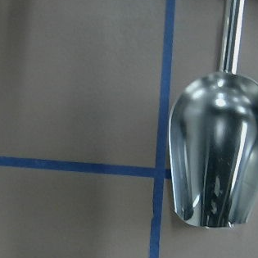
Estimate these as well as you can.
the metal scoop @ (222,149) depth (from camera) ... 35.5cm
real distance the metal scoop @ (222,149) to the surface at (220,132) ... 1.6cm
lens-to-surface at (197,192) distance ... 36.0cm
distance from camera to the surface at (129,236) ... 37.3cm
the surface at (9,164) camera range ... 38.6cm
